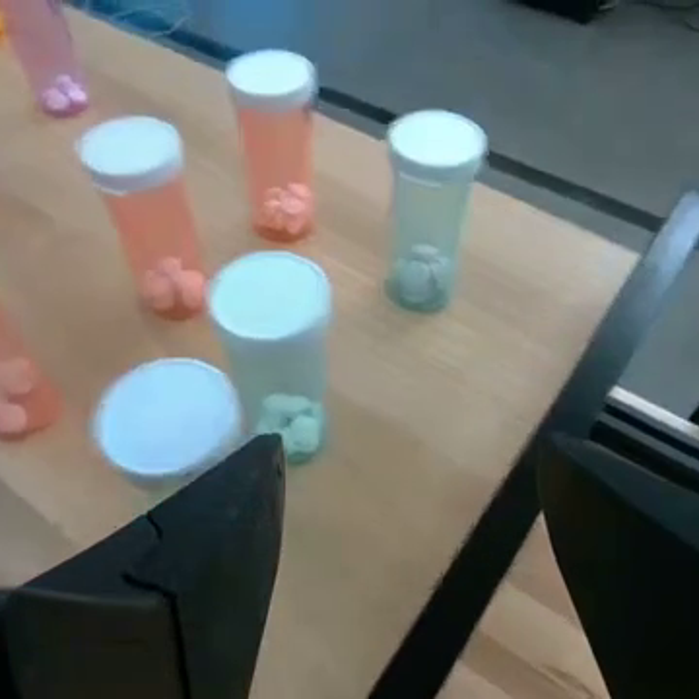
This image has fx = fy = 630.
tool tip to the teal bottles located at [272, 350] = 43 mm
